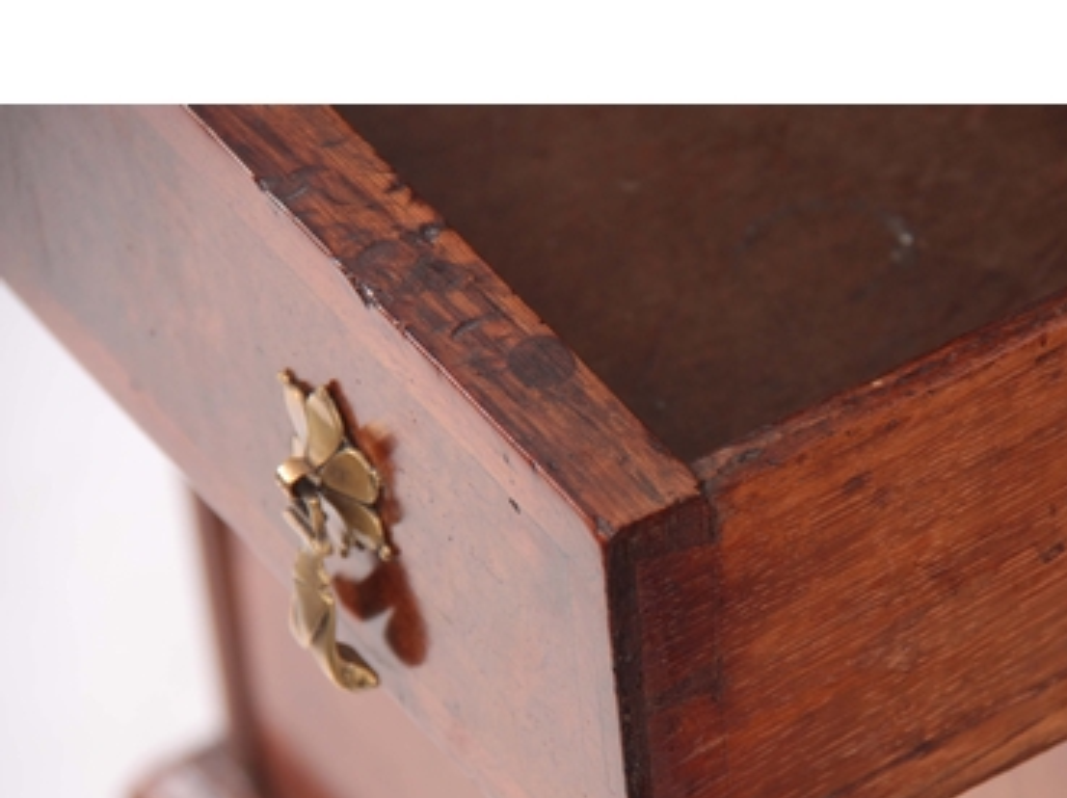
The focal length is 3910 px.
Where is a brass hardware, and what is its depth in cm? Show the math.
Pixel: (328, 524)
Edges: (319, 388), (339, 686)
Apparent span = sqrt((339 - 319)**2 + (686 - 388)**2) = 299 px
Physical span ~ 6.5 cm
Depth = focal length * physical span / apparent span = 3910 * 6.5 / 299 = 85.0 cm
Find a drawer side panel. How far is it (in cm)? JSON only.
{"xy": [1004, 547], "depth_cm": 83.4}
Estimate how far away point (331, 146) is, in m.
0.836
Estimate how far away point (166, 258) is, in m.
0.887
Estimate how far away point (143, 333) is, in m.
0.919
